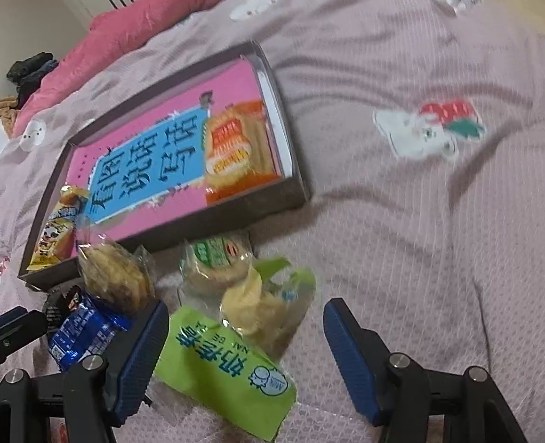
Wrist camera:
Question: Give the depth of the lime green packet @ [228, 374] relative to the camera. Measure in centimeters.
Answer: About 12.3 centimeters.

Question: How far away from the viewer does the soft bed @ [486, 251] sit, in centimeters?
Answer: About 12.9 centimeters.

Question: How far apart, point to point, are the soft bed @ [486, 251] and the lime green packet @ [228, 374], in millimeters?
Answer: About 152 millimeters.

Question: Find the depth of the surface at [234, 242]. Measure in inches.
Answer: About 6.8 inches.

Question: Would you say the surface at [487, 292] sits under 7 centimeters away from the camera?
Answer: No.

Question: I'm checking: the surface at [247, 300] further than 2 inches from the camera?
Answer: Yes.

